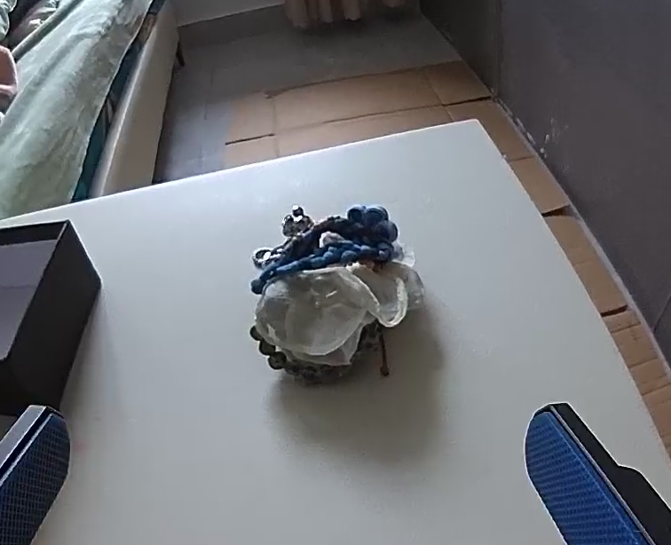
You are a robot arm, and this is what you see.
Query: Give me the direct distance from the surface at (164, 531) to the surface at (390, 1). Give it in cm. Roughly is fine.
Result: about 175 centimeters
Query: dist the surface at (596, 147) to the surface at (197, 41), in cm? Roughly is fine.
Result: about 141 centimeters
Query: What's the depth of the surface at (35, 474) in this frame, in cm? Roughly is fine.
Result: about 9 centimeters
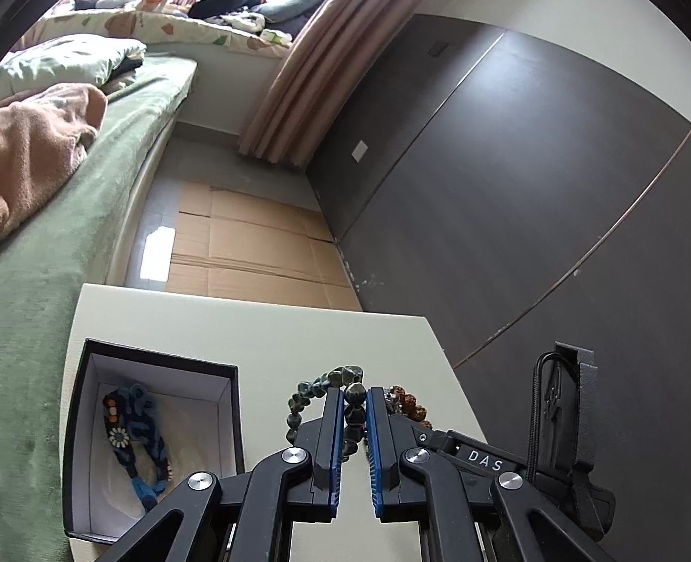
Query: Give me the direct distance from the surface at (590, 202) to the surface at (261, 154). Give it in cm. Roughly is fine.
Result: about 144 centimeters
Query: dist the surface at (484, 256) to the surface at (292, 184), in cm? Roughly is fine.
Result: about 113 centimeters
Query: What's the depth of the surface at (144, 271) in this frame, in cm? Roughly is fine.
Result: about 74 centimeters
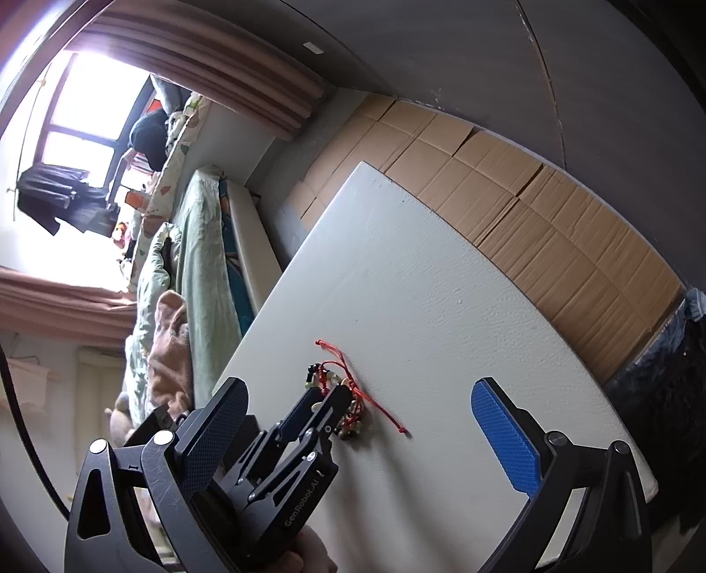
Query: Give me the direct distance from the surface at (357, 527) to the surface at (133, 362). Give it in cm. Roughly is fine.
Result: about 145 centimeters
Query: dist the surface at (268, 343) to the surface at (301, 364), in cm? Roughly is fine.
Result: about 7 centimeters
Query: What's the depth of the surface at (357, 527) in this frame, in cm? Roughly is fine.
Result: about 18 centimeters
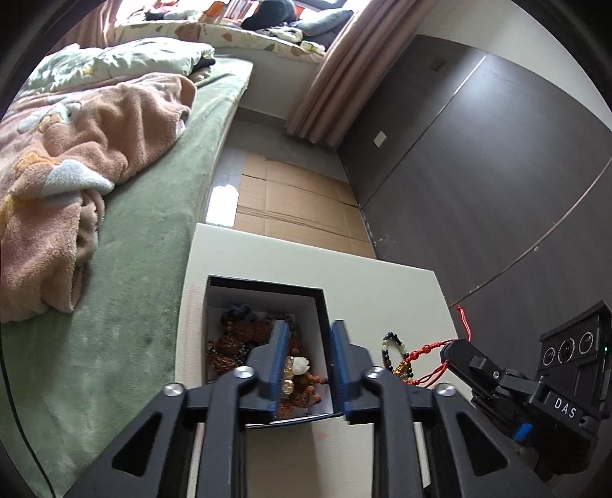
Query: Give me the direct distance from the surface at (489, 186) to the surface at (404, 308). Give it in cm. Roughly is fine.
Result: about 64 centimeters
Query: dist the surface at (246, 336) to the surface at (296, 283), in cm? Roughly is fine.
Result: about 11 centimeters
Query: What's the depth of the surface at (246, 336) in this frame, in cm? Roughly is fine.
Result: about 19 centimeters
